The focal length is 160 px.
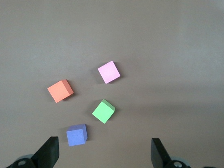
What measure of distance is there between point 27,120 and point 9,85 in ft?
0.519

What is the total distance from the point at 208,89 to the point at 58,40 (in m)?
0.632

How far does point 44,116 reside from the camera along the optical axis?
644 mm

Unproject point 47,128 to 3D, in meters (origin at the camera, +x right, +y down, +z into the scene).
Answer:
(-0.266, 0.183, 0.648)

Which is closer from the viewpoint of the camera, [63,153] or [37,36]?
[37,36]

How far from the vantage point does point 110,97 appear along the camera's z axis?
632 millimetres

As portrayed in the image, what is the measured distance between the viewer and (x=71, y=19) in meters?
0.609

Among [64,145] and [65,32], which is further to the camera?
[64,145]

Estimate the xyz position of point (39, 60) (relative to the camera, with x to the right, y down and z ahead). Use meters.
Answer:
(-0.288, -0.094, 0.624)

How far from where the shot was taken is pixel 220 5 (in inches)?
23.46

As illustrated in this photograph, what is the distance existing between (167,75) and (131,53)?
0.167 meters

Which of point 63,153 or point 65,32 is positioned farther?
point 63,153

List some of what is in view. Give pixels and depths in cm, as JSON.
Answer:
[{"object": "purple block", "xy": [76, 135], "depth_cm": 58.7}]

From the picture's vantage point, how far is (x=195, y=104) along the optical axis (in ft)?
2.063

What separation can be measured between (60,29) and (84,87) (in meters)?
0.244

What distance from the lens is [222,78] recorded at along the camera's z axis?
618 mm

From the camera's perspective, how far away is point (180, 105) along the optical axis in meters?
0.630

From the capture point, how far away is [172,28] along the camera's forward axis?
0.606 metres
